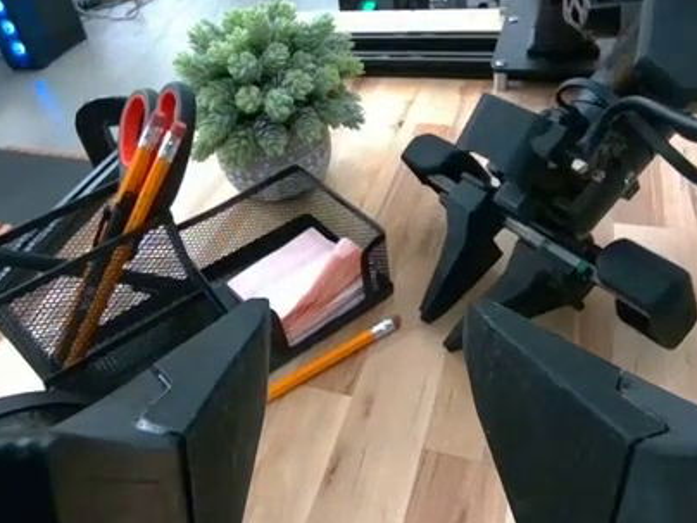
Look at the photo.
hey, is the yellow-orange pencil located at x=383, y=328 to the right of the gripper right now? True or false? True.
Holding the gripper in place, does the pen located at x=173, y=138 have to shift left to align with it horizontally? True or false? False.
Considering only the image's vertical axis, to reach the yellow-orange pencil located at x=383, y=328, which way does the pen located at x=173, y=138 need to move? Down.
